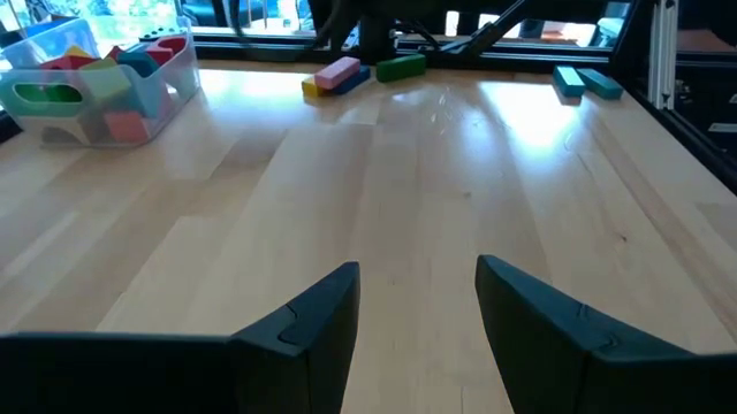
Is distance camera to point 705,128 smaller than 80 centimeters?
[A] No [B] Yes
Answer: B
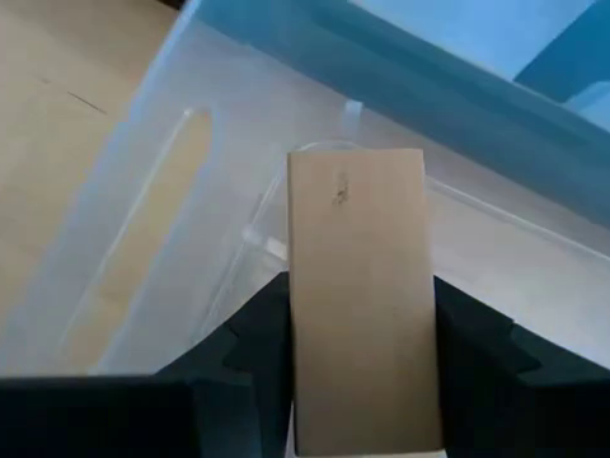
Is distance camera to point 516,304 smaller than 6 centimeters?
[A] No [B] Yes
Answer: A
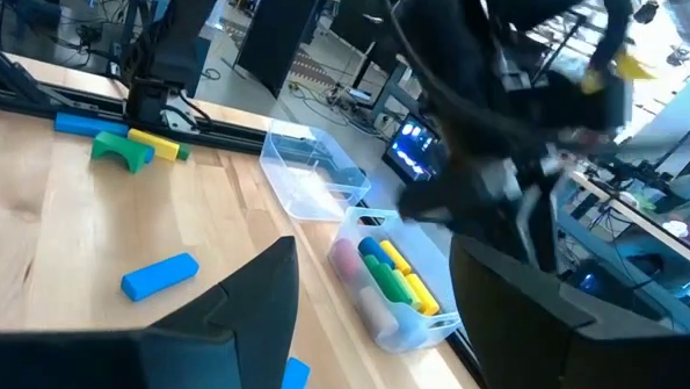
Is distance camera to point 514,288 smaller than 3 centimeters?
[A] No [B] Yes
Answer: A
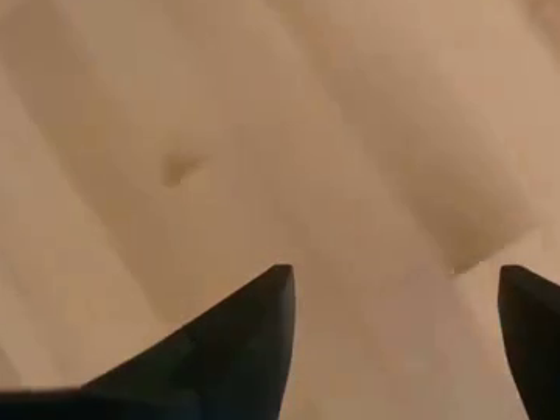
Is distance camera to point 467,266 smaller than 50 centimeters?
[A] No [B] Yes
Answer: B
